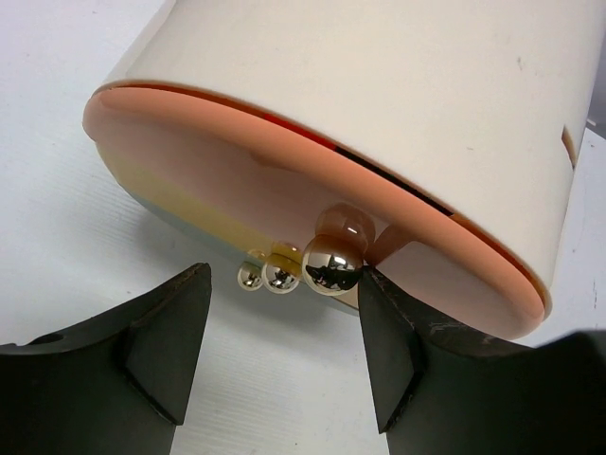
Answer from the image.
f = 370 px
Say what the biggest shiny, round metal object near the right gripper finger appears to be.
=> It appears to be a round metal knob.
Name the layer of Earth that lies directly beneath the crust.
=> The mantle
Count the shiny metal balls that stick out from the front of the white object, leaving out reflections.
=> There are three shiny metal balls.
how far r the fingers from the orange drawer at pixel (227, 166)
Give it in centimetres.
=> ~5.1 cm
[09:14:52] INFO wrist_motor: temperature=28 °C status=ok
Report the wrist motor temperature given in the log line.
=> The wrist motor temperature is 28 °C.
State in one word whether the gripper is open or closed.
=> Open
